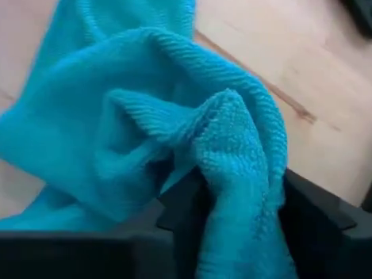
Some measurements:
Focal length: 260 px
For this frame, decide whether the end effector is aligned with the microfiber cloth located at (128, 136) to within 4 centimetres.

no

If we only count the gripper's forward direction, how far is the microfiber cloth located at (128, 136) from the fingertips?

Only counting the approach direction, the microfiber cloth located at (128, 136) is forward of the fingertip plane by 1.3 centimetres.

